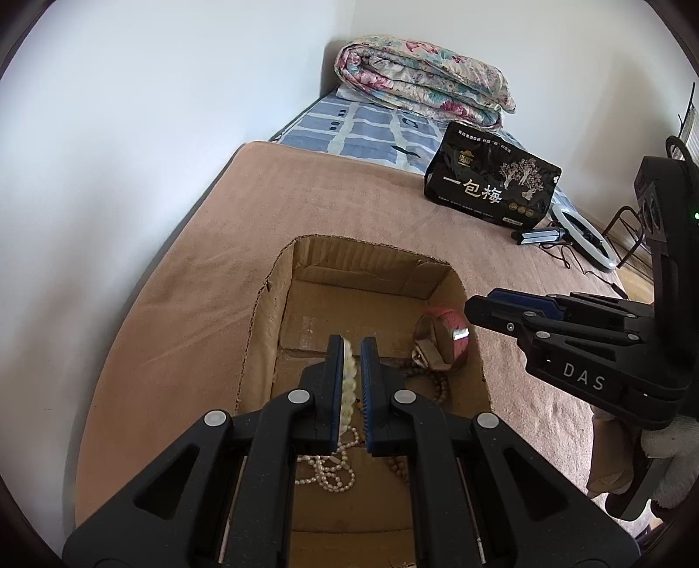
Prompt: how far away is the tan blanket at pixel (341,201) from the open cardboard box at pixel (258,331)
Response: ~260 mm

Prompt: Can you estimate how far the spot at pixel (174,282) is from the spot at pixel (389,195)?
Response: ~342 mm

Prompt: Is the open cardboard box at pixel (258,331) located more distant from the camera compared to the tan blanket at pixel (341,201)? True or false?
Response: false

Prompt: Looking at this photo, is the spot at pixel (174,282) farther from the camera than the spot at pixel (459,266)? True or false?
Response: false

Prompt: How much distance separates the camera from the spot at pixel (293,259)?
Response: ~258 mm

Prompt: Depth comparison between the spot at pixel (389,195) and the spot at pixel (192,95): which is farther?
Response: the spot at pixel (389,195)

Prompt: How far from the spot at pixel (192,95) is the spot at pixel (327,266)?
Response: ~291 mm

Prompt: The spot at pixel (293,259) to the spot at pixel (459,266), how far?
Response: ~224 mm

